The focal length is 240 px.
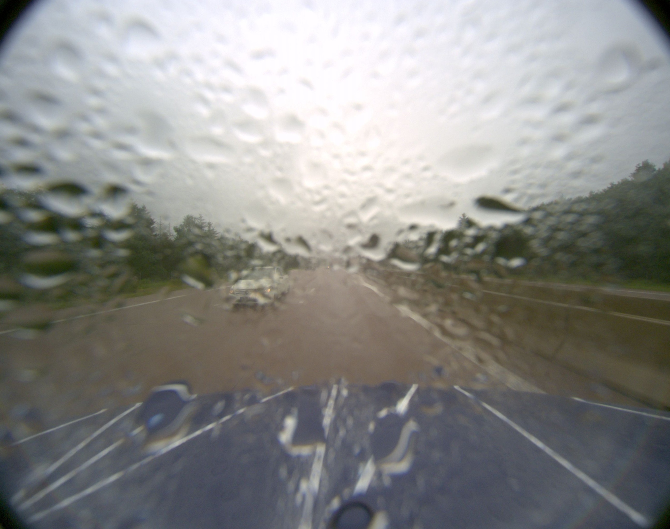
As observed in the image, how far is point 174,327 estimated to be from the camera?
6875mm

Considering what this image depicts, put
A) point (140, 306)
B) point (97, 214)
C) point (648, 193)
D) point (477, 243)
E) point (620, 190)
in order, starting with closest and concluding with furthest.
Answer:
point (140, 306) < point (97, 214) < point (648, 193) < point (620, 190) < point (477, 243)

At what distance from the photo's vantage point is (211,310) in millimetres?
9274

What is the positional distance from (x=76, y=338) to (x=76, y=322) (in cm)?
289

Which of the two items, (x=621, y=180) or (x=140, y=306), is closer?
(x=140, y=306)

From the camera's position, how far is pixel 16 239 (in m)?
17.1

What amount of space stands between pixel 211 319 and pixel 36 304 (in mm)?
16871

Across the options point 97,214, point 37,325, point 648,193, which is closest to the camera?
point 37,325

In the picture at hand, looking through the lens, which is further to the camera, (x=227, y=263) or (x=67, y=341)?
(x=227, y=263)

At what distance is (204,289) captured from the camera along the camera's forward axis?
1813 centimetres

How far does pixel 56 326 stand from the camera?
745 cm

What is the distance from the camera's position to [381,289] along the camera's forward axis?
14.7 m

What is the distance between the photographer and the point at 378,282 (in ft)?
57.3

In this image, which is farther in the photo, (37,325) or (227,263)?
(227,263)

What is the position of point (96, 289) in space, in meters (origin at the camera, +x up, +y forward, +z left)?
(-1.78, 19.11, 19.48)

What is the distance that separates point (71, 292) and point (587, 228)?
7059cm

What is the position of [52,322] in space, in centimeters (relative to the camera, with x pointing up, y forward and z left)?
(-188, 805, 972)

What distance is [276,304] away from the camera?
9.09m

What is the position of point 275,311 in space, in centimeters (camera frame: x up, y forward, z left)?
(-167, 878, 228)

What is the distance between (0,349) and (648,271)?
61524mm

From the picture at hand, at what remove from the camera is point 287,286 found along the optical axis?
11.5 metres

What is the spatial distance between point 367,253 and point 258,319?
16.2 ft

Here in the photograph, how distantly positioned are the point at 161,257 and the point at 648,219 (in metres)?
78.6
